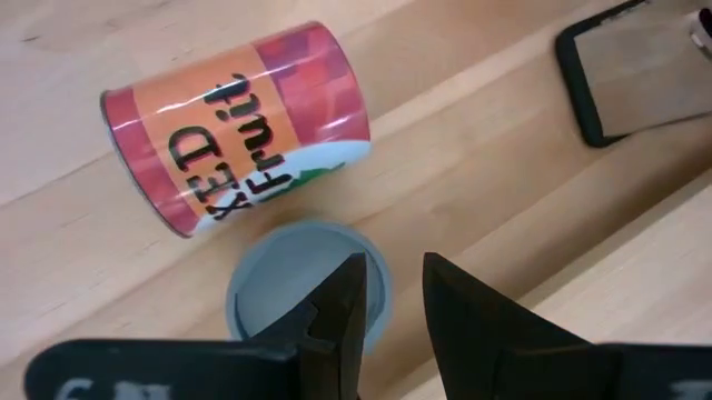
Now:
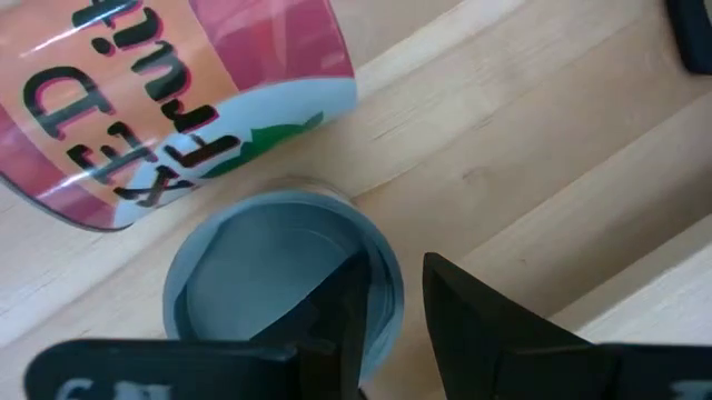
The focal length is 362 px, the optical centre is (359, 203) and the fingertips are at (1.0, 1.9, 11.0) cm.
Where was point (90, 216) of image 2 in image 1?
[182, 223]
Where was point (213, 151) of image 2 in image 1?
[273, 184]
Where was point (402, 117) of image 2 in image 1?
[389, 165]
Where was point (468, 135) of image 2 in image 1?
[437, 180]
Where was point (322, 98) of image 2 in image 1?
[347, 152]
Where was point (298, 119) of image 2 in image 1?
[329, 165]
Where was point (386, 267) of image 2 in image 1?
[380, 274]
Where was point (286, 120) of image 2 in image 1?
[322, 166]
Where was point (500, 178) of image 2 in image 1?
[460, 212]
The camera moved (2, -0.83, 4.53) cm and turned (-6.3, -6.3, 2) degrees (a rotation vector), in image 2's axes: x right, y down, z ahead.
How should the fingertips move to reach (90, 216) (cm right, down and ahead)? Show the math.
Same point in image 1: (182, 223)
Lens distortion: small
With the camera's turn undone = (182, 223) rotated by (6.3, 6.3, -2) degrees = (229, 188)
Disparity in x = 229 − 90 = 139 px
Pixels from centre = 229 − 359 = -130 px
Depth = (focal length × move right − pixels from centre × move ahead) / disparity = (362 × 2 − (-130) × 4.53) / 139 = (724 − (-588.9)) / 139 = 1312.9 / 139 = 9.4 cm
Right of the camera = (x − centre x) × depth / focal length = (90 − 359) × 9.4 / 362 = -7.0 cm
Down from the camera = (y − centre y) × depth / focal length = (216 − 203) × 9.4 / 362 = 0.3 cm
From the fingertips = (right, down, depth) − fingertips = (-7.0, 0.3, 9.4) − (1.0, 1.9, 11.0) = (-8.0, -1.6, -1.6) cm
Between the fingers? no
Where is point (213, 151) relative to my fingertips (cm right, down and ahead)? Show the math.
Same point in image 1: (273, 184)
Lens distortion: small
With the camera's turn undone = (273, 184) rotated by (6.3, 6.3, -2) degrees = (312, 147)
Disparity in x = 312 − 213 = 99 px
Pixels from centre = 312 − 359 = -47 px
Depth = (focal length × move right − pixels from centre × move ahead) / disparity = (362 × 2 − (-47) × 4.53) / 99 = (724 − (-212.91)) / 99 = 936.91 / 99 = 9.5 cm
Right of the camera = (x − centre x) × depth / focal length = (213 − 359) × 9.5 / 362 = -3.8 cm
Down from the camera = (y − centre y) × depth / focal length = (151 − 203) × 9.5 / 362 = -1.4 cm
From the fingertips = (right, down, depth) − fingertips = (-3.8, -1.4, 9.5) − (1.0, 1.9, 11.0) = (-4.8, -3.3, -1.5) cm
Between the fingers? no
